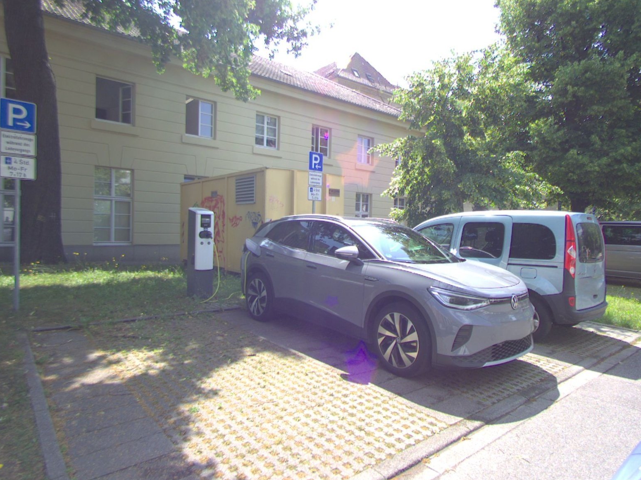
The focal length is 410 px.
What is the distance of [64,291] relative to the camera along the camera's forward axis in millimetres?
7651

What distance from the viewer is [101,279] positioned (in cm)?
926

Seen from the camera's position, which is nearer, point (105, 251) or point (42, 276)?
point (42, 276)

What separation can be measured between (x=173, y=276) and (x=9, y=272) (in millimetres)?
3862

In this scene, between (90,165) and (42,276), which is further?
(90,165)

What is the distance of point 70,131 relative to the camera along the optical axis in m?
14.2

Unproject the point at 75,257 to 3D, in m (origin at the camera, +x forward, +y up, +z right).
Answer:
(14.43, -0.59, -8.52)

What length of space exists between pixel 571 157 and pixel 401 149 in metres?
6.23

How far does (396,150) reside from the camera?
11364mm

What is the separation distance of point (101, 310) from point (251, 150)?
13.3 meters

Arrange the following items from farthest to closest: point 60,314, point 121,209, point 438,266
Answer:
point 121,209, point 60,314, point 438,266

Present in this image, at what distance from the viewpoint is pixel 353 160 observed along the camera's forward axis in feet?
74.0

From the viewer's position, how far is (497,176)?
10070 mm

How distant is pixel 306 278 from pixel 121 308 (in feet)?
10.1

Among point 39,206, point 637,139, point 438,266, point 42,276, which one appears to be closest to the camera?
point 438,266

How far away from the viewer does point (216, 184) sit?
11.6 metres

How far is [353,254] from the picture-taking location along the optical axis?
474 cm

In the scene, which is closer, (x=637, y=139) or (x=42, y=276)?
(x=42, y=276)

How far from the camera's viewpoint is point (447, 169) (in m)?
10.6

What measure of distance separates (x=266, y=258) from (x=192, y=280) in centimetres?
214

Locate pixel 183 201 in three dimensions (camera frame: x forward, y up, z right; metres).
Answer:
(13.51, 1.22, -4.49)

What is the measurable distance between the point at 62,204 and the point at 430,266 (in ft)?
46.4

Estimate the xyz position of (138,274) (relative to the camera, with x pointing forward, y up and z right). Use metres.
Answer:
(10.53, -0.84, -4.64)
